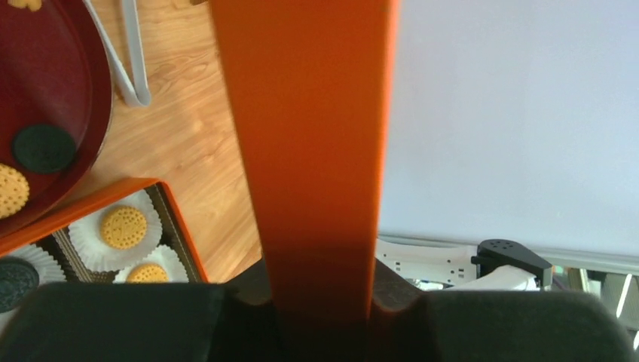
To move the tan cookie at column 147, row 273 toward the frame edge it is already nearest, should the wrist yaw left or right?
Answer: right
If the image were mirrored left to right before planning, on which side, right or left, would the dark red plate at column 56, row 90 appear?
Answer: right
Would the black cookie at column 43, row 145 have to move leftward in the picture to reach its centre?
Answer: no
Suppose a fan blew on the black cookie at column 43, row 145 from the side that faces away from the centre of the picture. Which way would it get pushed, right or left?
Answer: right
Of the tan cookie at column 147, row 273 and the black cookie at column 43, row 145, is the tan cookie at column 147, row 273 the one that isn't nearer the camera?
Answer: no
